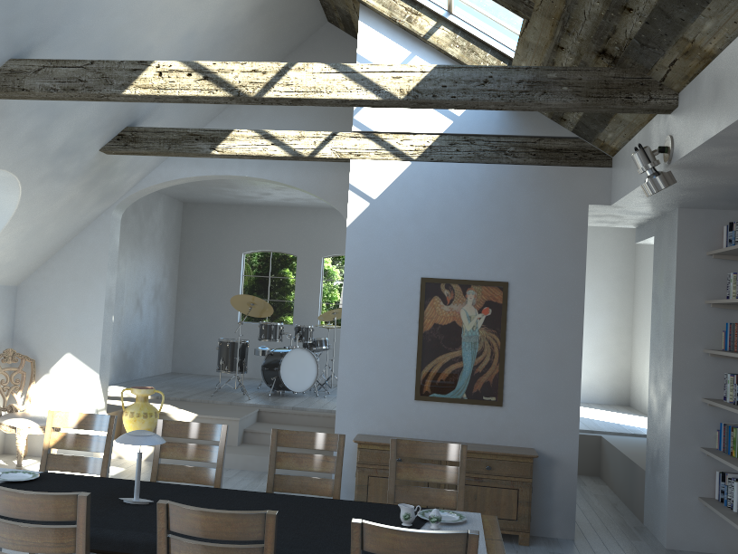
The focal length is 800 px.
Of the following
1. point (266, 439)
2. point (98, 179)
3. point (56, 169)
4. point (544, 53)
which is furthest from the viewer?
point (266, 439)

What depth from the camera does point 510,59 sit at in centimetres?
683

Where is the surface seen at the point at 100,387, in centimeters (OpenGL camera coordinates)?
(-289, -119, -854)

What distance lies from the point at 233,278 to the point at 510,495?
8195 mm

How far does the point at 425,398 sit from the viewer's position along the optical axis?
6859mm

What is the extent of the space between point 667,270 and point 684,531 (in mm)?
2139

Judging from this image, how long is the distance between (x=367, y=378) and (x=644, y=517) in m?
2.83

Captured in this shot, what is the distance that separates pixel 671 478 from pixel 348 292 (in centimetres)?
304

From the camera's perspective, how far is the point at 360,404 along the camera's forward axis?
6922 mm

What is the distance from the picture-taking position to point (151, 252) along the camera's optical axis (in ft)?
41.0

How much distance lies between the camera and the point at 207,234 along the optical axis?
45.1 ft

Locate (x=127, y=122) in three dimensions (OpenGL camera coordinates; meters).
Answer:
(-2.21, 1.41, -7.21)

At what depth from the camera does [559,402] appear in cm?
676

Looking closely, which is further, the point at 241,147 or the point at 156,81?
the point at 241,147

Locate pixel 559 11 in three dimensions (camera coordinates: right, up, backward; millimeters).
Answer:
(1129, 1577, -4790)

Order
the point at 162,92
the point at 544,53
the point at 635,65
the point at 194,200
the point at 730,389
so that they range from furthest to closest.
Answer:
the point at 194,200
the point at 730,389
the point at 544,53
the point at 162,92
the point at 635,65

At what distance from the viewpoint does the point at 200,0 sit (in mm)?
6338

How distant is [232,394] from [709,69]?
8134 mm

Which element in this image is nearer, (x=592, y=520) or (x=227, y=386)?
(x=592, y=520)

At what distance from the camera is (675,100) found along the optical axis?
15.9 ft

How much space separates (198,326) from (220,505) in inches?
388

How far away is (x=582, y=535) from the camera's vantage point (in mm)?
6856

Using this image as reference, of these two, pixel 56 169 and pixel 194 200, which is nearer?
pixel 56 169
